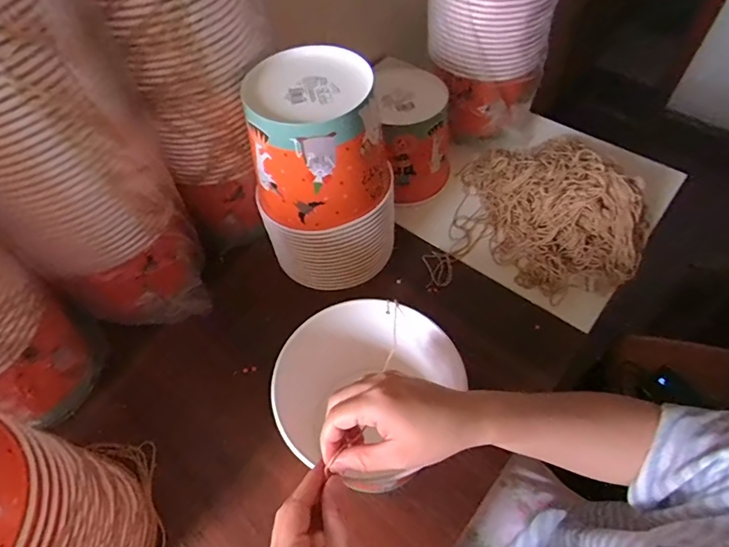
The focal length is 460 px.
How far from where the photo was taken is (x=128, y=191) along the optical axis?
443 mm

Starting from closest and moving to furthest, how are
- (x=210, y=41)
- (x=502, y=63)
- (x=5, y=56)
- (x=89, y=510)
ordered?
(x=5, y=56)
(x=89, y=510)
(x=210, y=41)
(x=502, y=63)

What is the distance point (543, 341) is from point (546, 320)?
28mm

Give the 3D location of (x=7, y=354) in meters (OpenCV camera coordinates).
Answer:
(-0.326, 0.074, 0.423)

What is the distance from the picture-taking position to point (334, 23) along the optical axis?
2.633ft

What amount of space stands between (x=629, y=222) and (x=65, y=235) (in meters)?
0.65

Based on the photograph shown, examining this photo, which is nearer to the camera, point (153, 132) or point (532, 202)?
point (153, 132)

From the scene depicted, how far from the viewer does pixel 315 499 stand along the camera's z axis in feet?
1.05

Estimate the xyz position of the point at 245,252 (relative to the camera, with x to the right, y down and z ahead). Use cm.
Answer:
(-18.2, -3.2, 70.6)

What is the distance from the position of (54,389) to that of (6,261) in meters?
0.16

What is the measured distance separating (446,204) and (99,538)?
0.58m

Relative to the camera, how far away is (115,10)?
387mm

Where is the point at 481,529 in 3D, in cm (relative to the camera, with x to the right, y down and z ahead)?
(13.9, 30.3, 54.8)

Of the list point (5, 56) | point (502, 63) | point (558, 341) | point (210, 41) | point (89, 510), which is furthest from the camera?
point (502, 63)

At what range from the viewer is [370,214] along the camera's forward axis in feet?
1.77

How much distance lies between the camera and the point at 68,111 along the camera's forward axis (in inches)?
14.51

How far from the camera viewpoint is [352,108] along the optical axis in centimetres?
43.6

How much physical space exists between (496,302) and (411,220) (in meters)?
0.19

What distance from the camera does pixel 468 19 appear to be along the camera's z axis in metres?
0.59

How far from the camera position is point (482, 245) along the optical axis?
25.94 inches

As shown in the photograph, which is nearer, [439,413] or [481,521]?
[439,413]

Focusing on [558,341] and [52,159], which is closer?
[52,159]

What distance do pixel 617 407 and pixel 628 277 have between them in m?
0.28
